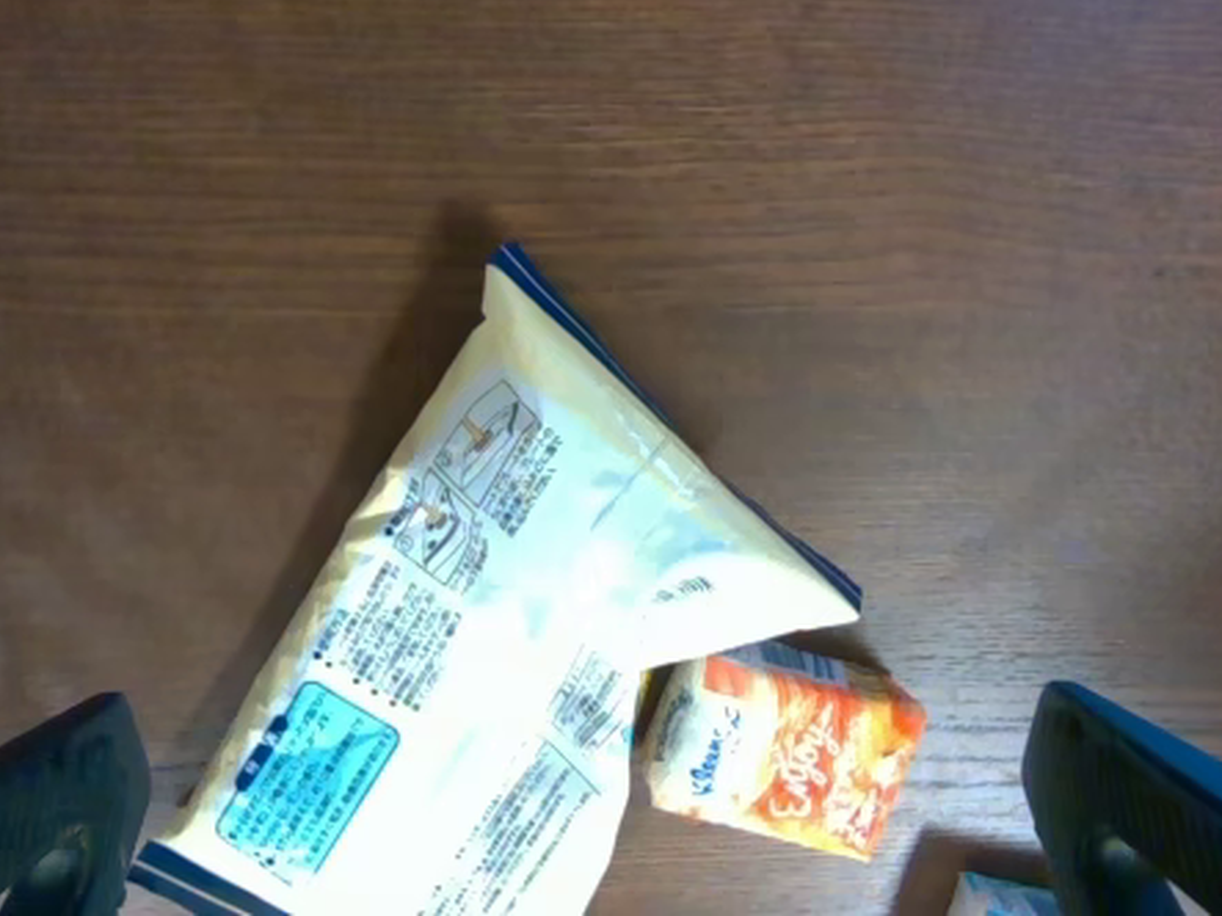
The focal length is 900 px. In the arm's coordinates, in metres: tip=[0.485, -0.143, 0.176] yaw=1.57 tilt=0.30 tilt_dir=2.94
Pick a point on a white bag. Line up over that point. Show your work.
White bag: pixel (550, 561)
Going straight down, the gripper lands at: (556, 470)
Gap right in the image: about -0.002 m
Gap up in the image: about -0.023 m
Image right, in the arm's axes = (cos(yaw), sin(yaw)) = (cos(1.57), sin(1.57)) = (0.001, 1.000)
Image up, in the arm's axes = (-sin(yaw), cos(yaw)) = (-1.000, 0.001)
Move = gap right * image right + gap up * image up = -0.002 * (0.001, 1.000) + (-0.023) * (-1.000, 0.001) = (0.023, -0.002) m
Target = tip + move = (0.485, -0.143) + (0.023, -0.002) = (0.508, -0.145) m
Length of the move = sqrt(0.023^2 + (-0.002)^2) = 0.023 m
Lined up to begin with (within 0.02 m)? 0.023 >= 0.02, so no
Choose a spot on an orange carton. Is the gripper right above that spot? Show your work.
Orange carton: pixel (784, 735)
Going straight down, the gripper lands at: (556, 470)
Gap right in the image: about 0.069 m
Gap up in the image: about -0.087 m
Image right, in the arm's axes = (cos(yaw), sin(yaw)) = (cos(1.57), sin(1.57)) = (0.001, 1.000)
Image up, in the arm's axes = (-sin(yaw), cos(yaw)) = (-1.000, 0.001)
Move = gap right * image right + gap up * image up = 0.069 * (0.001, 1.000) + (-0.087) * (-1.000, 0.001) = (0.087, 0.069) m
Target = tip + move = (0.485, -0.143) + (0.087, 0.069) = (0.572, -0.074) m
Length of the move = sqrt(0.087^2 + 0.069^2) = 0.111 m
Lined up (within 0.02 m)? 0.111 >= 0.02, so no
